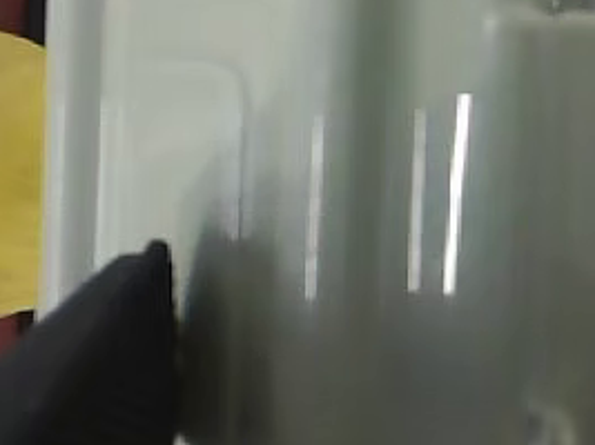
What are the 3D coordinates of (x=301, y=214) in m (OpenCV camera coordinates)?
(0.000, -0.001, 0.104)

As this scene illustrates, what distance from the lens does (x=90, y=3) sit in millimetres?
145

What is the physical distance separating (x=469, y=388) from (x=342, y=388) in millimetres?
12

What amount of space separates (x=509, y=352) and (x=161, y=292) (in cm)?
3.8

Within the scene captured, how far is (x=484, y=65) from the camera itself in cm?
9.2

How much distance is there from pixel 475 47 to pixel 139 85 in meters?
0.055

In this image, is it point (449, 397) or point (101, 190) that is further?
point (101, 190)

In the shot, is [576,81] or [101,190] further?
[101,190]

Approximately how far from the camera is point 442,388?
9.8 centimetres

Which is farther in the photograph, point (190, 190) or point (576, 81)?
point (190, 190)

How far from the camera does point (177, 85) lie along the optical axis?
0.127m

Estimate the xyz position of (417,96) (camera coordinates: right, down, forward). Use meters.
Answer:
(0.011, -0.011, 0.098)

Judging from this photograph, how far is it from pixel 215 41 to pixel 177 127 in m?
0.013

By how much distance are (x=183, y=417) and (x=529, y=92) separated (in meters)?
0.057

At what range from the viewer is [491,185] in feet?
0.307

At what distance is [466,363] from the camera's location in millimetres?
97

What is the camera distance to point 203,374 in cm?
12.2

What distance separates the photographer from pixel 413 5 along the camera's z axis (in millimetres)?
97

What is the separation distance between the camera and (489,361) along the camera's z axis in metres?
0.096

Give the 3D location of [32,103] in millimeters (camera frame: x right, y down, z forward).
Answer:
(-64, -30, 279)
